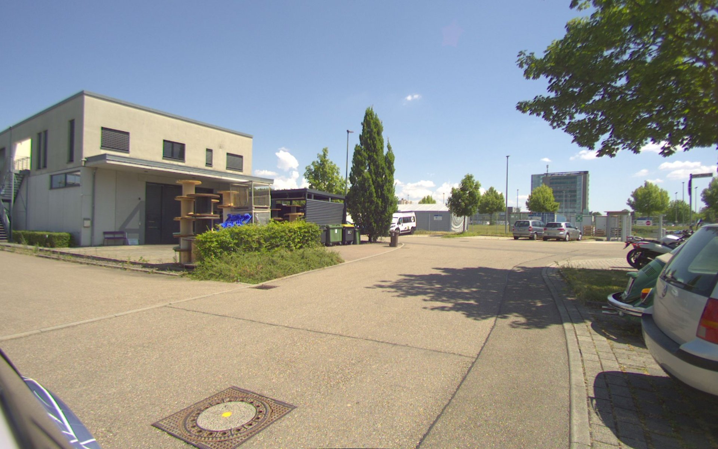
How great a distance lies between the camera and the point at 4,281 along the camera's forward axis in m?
10.1

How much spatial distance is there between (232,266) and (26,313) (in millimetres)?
4644

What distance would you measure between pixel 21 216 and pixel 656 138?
39.3 metres

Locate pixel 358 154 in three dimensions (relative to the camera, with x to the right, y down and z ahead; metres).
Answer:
(0.34, -4.66, 26.02)

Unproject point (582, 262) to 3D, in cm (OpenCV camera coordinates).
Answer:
(833, 141, 1358)

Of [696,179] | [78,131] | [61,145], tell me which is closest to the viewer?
[696,179]

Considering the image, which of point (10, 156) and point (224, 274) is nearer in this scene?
point (224, 274)

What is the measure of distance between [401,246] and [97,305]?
739 inches

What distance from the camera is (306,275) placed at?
10.8m

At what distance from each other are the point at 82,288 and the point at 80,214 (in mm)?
16849

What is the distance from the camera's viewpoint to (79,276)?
1131 centimetres

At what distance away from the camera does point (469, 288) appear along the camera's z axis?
28.1 ft

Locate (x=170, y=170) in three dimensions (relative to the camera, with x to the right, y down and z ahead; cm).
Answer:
(-1161, -323, 2365)

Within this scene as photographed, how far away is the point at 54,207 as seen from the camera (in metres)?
24.9

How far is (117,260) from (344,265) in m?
9.52

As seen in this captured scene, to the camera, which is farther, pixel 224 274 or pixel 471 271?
pixel 471 271

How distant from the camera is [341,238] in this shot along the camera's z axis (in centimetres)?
2393

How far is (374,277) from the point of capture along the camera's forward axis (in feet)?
34.5

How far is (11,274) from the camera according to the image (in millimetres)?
11709

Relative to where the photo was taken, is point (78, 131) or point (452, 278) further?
point (78, 131)

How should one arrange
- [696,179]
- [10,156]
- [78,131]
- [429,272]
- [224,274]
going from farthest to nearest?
[10,156]
[78,131]
[696,179]
[429,272]
[224,274]

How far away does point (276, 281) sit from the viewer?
9.82 meters

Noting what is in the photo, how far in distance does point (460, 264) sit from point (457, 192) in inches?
962
